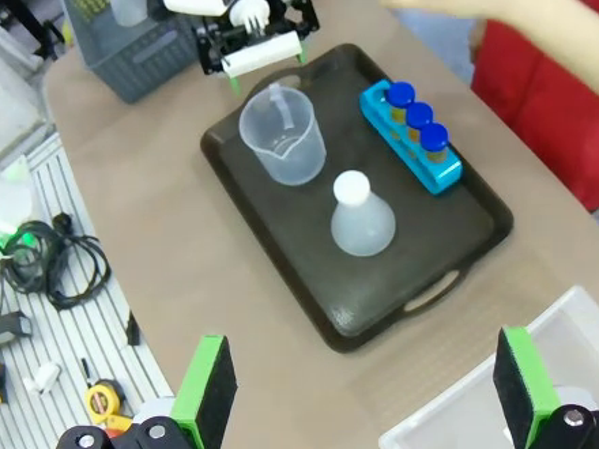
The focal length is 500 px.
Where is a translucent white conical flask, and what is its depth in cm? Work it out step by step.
Location: (364, 218)
Endpoints: (334, 213), (392, 213)
Size in the image = 392 − 334 = 58 px
True size ≈ 7.1 cm
Distance = focal length × true size ÷ size in the image = 500 × 7.1 ÷ 58 = 61.2 cm
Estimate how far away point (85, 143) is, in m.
0.78
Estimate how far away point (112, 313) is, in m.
0.80
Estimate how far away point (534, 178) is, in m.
0.66
